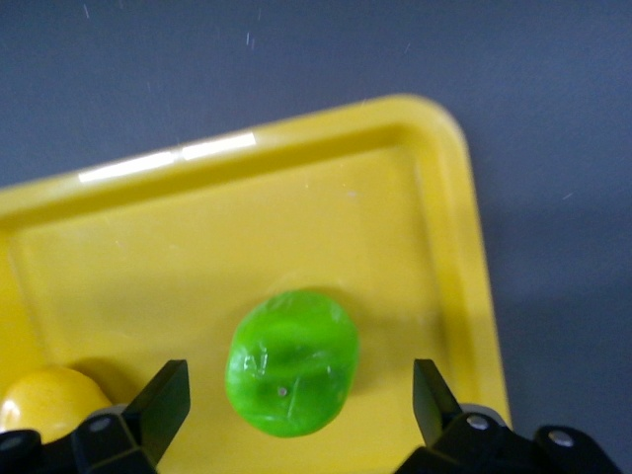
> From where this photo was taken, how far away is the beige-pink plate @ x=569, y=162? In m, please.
This photo doesn't show any beige-pink plate.
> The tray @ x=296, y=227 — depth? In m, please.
It's 0.241 m away.
